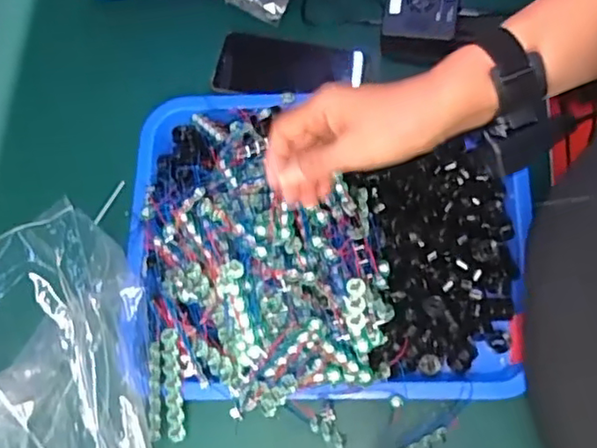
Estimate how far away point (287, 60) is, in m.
0.675
